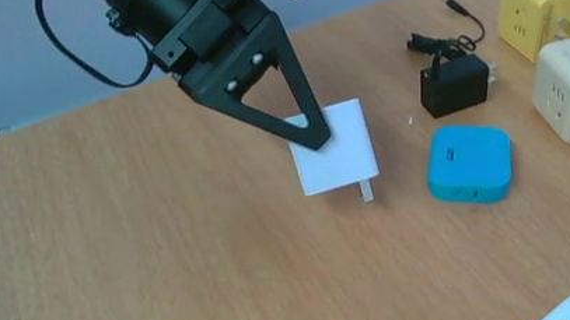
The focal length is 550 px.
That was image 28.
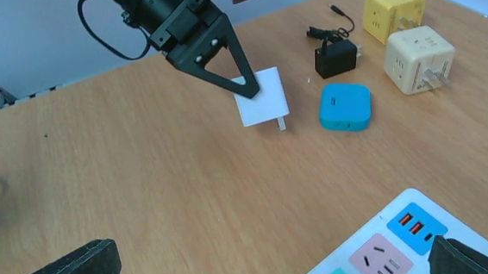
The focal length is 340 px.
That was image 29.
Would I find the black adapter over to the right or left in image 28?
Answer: Right
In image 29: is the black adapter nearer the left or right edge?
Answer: Right
